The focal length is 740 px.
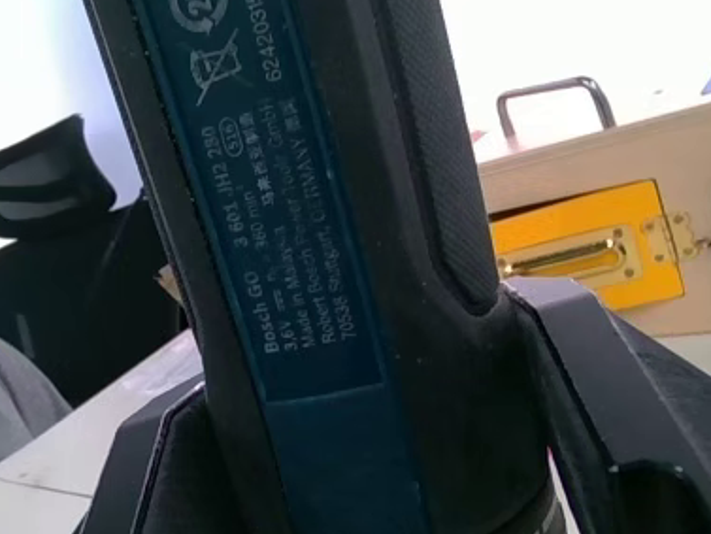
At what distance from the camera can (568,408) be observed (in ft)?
0.208

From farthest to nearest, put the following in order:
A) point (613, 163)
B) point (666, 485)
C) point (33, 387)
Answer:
point (33, 387)
point (613, 163)
point (666, 485)

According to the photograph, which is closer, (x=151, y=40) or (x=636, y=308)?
(x=151, y=40)

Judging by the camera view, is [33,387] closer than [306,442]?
No

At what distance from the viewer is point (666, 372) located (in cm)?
6.6

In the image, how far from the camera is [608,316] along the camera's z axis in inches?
2.88

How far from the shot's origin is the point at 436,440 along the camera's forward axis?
0.071 metres

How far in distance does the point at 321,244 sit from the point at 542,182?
1.179ft

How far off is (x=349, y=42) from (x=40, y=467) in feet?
2.208

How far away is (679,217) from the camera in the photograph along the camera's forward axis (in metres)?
0.387

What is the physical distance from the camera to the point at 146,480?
6.8 cm

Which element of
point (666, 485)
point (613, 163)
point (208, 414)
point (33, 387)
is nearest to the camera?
point (666, 485)

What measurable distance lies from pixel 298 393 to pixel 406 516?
0.016 meters

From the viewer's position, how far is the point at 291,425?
0.235ft

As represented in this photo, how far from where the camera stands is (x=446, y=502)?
0.073 m

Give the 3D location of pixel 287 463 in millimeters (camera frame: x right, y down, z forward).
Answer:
(-7, 20, 73)

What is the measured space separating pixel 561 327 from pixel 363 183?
24 mm

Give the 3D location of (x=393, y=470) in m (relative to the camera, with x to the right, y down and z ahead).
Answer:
(0.004, 0.020, 0.071)

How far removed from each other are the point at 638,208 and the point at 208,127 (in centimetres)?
36.1

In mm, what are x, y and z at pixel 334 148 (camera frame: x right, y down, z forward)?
(-2, -10, 66)

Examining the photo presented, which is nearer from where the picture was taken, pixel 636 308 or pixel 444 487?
pixel 444 487

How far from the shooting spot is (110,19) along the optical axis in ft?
0.218

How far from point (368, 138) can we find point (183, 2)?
0.064ft
